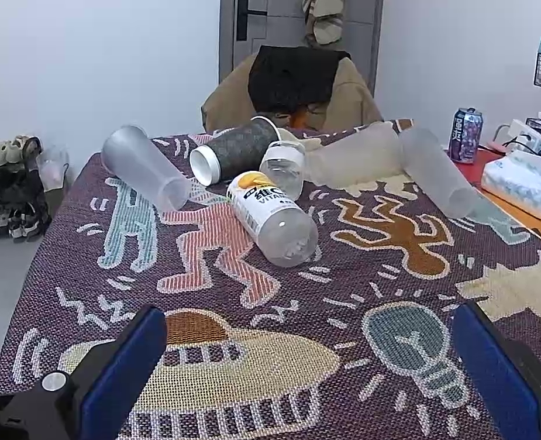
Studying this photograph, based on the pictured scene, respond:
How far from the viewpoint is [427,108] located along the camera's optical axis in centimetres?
151.7

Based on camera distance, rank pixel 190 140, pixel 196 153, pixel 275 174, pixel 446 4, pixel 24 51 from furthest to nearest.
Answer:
1. pixel 24 51
2. pixel 446 4
3. pixel 190 140
4. pixel 196 153
5. pixel 275 174

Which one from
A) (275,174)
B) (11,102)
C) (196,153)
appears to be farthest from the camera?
(11,102)

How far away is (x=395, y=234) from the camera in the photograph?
0.44 m

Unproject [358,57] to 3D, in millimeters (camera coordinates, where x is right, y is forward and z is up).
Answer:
(486, 1863, 927)

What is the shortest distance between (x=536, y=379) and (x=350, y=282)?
0.31 m

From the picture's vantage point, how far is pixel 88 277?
1.161 feet

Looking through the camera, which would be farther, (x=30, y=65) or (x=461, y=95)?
(x=30, y=65)

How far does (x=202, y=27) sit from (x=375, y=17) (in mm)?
971

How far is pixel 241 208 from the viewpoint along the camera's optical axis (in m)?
0.42

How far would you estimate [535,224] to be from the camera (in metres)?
0.47

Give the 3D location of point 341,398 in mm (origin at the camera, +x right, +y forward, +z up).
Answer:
(51, 248, -137)

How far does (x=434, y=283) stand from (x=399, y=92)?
1.64 meters

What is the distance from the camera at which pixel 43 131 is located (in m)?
1.66

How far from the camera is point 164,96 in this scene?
1761 millimetres

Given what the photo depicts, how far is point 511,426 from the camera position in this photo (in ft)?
0.21

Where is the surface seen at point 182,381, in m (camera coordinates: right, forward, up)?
(-0.072, 0.259, -0.127)

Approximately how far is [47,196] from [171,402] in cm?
187.6

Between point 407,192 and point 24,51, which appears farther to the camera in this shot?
point 24,51

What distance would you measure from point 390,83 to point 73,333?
6.348ft

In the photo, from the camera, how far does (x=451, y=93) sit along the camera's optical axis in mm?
1336

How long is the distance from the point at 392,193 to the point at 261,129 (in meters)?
0.24

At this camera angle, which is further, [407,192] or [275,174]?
[407,192]
